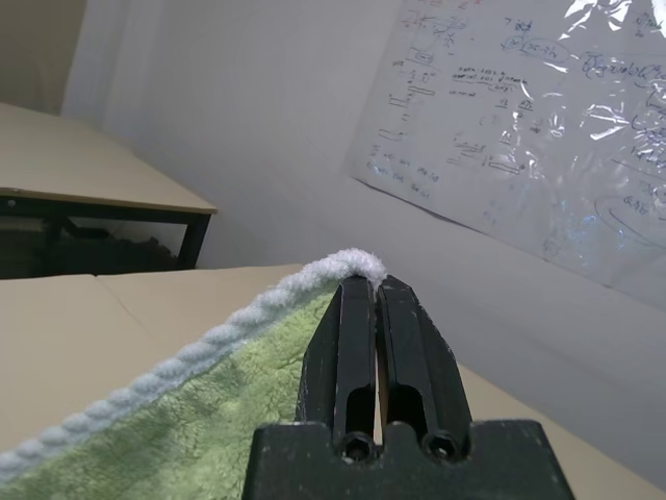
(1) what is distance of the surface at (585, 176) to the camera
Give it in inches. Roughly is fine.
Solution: 44 in
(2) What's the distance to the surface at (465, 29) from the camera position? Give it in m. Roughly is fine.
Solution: 1.33 m
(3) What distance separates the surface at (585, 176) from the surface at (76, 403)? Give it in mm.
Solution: 1249 mm
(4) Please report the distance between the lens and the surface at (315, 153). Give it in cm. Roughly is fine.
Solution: 160 cm
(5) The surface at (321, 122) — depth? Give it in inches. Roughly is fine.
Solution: 63 in
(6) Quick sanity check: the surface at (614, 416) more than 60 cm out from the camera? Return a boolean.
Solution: true
